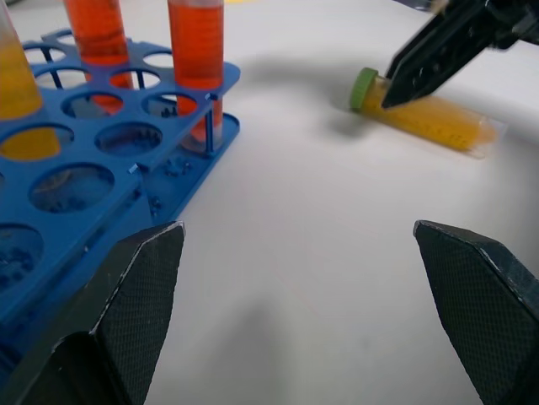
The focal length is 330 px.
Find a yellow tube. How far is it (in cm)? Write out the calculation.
Location: (433, 118)
Endpoints: (354, 86), (490, 143)
Size in pixels = √((490 − 354)² + (143 − 86)²) = 147 px
True size ≈ 11.2 cm
Depth = focal length × true size / size in pixels = 330 × 11.2 / 147 = 25.1 cm
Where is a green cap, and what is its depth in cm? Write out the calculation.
Location: (367, 75)
Endpoints: (351, 107), (371, 69)
Size in pixels = √((371 − 351)² + (107 − 69)²) = 43 px
True size ≈ 3.2 cm
Depth = focal length × true size / size in pixels = 330 × 3.2 / 43 = 24.6 cm
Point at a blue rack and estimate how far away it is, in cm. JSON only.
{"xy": [124, 177], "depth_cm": 12.5}
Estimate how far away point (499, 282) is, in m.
0.066
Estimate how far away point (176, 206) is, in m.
0.177
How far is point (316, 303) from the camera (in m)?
0.144
